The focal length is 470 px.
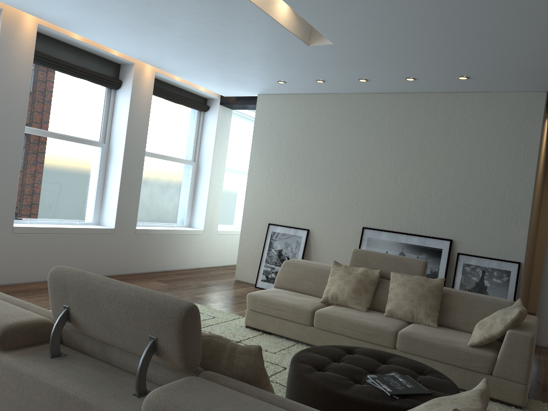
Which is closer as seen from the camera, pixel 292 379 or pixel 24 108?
pixel 292 379

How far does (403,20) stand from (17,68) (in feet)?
13.5

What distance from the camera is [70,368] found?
185 cm

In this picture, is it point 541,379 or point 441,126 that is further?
point 441,126

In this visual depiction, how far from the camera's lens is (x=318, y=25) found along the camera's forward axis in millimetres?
4393

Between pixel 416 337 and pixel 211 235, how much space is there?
5160 millimetres

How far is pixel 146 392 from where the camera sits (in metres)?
1.72

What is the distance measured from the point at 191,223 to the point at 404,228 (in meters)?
3.90

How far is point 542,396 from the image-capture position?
156 inches

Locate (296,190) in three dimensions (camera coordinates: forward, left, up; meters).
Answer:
(7.12, -0.33, 0.23)

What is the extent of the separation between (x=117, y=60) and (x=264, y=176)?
2.68 m

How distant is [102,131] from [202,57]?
191 cm

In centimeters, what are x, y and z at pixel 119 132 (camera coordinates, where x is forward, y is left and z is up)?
(672, 219, 103)

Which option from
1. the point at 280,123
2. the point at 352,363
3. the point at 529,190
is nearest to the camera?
the point at 352,363

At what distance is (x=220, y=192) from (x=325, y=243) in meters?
2.60

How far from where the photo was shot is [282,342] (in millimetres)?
4480

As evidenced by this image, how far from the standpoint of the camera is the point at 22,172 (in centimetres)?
578

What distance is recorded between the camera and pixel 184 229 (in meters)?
7.98

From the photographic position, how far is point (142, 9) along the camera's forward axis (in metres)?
4.55

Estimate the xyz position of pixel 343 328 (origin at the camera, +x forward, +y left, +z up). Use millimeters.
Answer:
(4272, -624, -1106)

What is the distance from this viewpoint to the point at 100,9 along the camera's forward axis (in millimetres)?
4689

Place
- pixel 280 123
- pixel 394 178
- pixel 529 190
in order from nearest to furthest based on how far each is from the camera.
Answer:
1. pixel 529 190
2. pixel 394 178
3. pixel 280 123

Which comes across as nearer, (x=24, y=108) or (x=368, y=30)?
(x=368, y=30)
